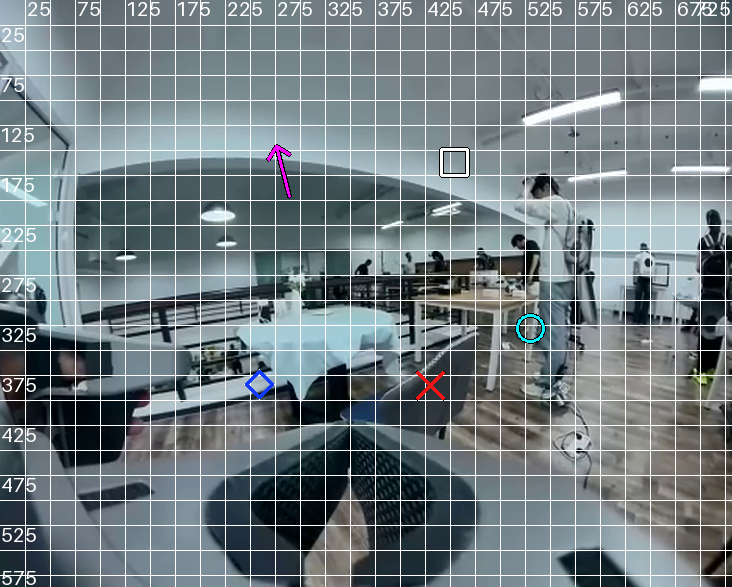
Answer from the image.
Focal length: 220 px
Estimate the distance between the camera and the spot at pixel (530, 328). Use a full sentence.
The distance between the lens and the spot at pixel (530, 328) is 217 cm.
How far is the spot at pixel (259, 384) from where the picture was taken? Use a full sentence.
In camera coordinates, the spot at pixel (259, 384) has a depth of 188 cm.
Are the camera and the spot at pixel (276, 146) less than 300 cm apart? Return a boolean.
true
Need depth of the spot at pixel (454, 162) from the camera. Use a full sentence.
Relative to the camera, the spot at pixel (454, 162) sits at a depth of 329 cm.
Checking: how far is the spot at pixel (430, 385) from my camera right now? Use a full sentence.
The spot at pixel (430, 385) is at a depth of 57 cm.
